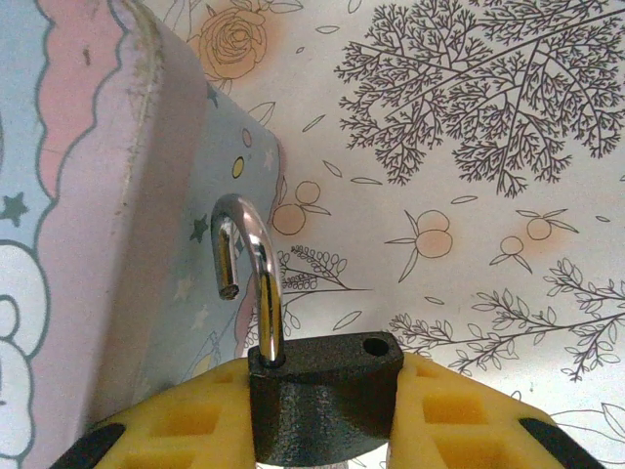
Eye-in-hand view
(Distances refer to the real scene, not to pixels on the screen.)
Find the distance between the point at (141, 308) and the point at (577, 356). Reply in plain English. Straight-line distance, the point at (141, 308) to the point at (577, 356): 118 mm.
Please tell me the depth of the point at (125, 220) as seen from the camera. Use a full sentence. The point at (125, 220) sits 61 mm from the camera.
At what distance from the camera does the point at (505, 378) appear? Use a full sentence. The range from the camera to the point at (505, 378) is 114 mm.
